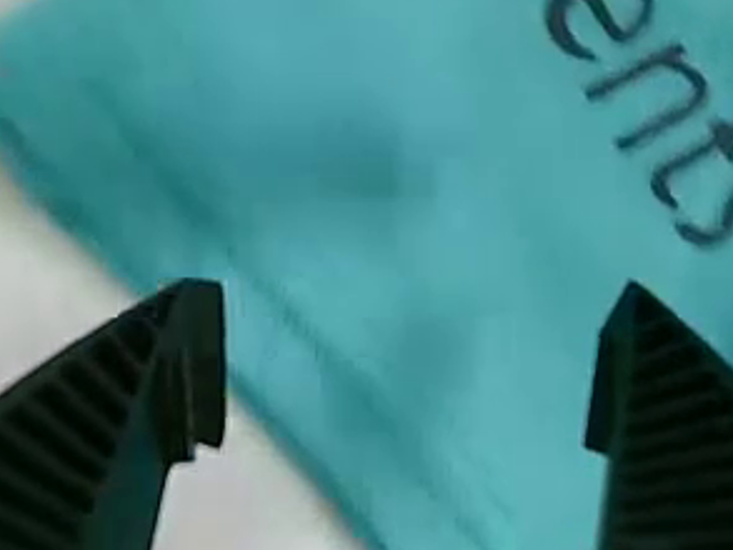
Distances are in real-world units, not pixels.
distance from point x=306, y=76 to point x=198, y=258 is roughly 3.2 cm
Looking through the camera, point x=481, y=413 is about 17.8 cm away.
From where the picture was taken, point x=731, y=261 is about 16.7 cm away.
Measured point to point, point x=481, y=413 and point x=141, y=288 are 5.6 cm apart.
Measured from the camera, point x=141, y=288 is 16.3 cm away.
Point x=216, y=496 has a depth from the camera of 18.2 cm.
